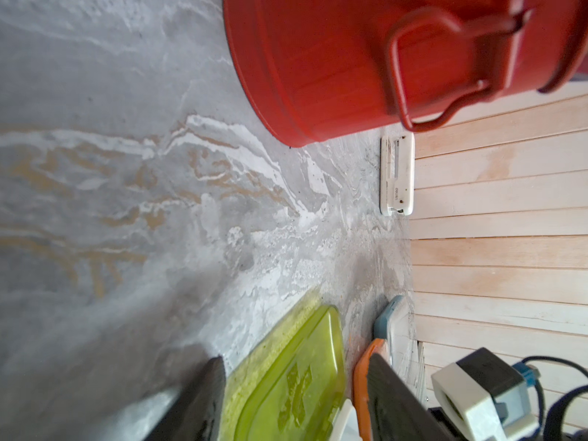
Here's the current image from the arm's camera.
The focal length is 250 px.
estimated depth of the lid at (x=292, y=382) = 13.8 cm
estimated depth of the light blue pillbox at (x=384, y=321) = 26.7 cm
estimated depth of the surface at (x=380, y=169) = 33.4 cm
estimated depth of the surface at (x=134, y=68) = 7.6 cm
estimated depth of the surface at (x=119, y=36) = 7.3 cm
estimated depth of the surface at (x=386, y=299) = 33.6 cm
